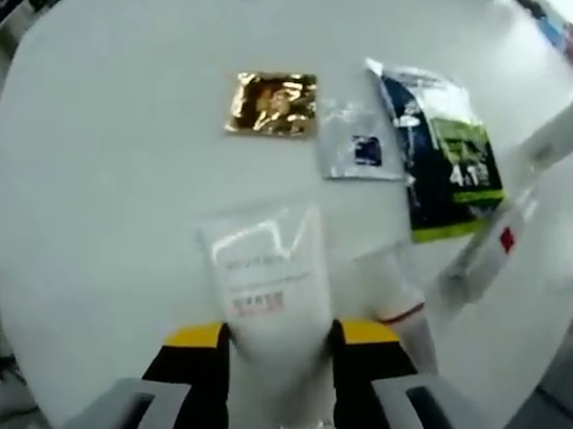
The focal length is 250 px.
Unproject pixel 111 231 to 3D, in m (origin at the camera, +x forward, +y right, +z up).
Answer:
(0.158, -0.131, -0.014)

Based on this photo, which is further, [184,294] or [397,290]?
[184,294]

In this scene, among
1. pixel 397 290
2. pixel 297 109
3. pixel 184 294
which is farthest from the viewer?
pixel 297 109

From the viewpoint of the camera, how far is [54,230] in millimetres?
155

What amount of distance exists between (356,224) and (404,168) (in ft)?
0.19

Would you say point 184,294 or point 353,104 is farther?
point 353,104

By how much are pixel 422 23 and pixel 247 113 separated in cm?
27.6

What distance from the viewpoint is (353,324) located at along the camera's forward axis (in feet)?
0.33

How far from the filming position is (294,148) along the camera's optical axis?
176mm

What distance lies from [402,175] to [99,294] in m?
0.24

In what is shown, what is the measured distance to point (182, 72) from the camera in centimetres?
19.1

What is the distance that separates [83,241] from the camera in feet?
0.51

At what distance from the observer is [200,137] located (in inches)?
6.93

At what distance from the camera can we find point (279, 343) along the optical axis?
0.10 m

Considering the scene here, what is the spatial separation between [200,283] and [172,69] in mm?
191

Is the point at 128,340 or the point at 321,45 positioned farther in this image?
the point at 321,45

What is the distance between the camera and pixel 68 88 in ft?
0.63

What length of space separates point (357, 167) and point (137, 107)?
0.627ft

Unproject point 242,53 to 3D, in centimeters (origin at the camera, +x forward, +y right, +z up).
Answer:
(19.7, -3.9, 14.8)

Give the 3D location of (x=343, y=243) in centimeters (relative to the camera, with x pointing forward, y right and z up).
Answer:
(16.1, 3.7, -1.9)

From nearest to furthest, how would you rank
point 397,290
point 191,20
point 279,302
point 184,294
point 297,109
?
1. point 279,302
2. point 397,290
3. point 184,294
4. point 297,109
5. point 191,20

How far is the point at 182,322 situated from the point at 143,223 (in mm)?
74

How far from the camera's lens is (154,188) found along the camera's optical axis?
16.6 centimetres
